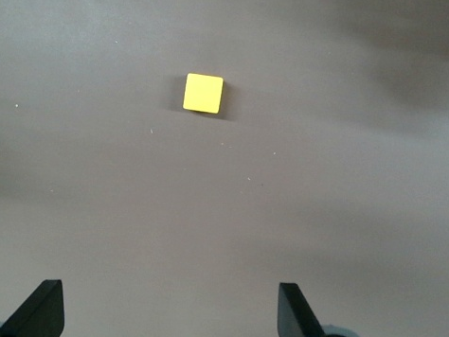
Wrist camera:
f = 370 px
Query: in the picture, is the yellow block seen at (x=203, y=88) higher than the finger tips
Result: Yes.
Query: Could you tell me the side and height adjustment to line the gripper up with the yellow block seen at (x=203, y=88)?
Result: Correction is 2.1 cm to the right and 11.6 cm up.
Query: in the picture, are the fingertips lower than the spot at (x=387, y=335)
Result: No.
